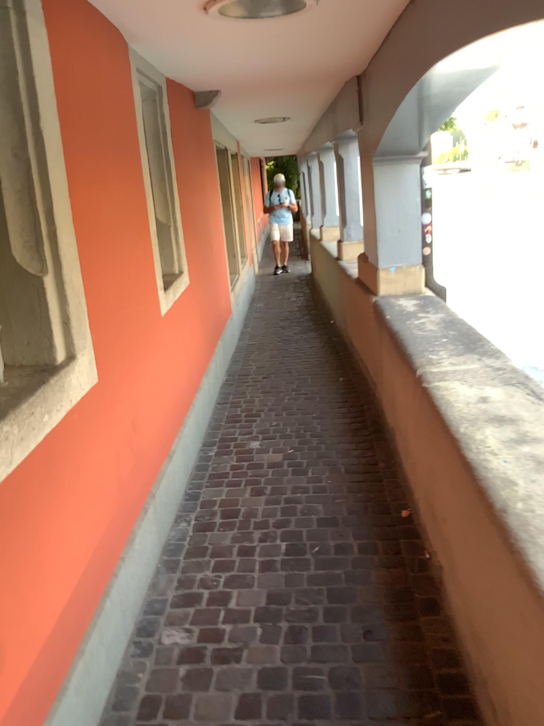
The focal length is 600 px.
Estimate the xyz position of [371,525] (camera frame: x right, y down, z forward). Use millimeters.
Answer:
(424, 707, 2584)

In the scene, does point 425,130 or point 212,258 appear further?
point 212,258

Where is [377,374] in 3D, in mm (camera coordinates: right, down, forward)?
(659, 86, 3803)

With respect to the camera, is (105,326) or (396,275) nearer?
(105,326)

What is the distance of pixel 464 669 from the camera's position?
178 centimetres

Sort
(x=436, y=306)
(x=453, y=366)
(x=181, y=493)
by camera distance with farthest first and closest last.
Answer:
(x=436, y=306) > (x=181, y=493) > (x=453, y=366)

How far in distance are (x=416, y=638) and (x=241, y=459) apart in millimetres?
1569

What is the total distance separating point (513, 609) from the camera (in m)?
1.31

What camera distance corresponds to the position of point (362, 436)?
349 centimetres

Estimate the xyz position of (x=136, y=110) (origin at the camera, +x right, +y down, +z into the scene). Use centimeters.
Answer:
(-58, -106, 255)

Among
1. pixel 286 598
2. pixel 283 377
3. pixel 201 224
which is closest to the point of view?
pixel 286 598

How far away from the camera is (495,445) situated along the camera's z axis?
1741mm

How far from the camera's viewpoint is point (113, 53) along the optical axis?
7.15ft

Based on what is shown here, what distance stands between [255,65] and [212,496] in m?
2.27

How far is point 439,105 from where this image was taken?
8.34ft

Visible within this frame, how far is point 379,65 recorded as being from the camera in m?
2.96

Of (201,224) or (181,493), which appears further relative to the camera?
(201,224)

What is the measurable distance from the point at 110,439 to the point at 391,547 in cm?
120

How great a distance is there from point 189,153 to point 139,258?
183 centimetres

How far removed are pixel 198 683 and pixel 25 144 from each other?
64.1 inches

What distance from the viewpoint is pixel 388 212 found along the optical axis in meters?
3.91

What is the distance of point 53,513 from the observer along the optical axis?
155cm

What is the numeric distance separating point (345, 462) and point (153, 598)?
132 cm
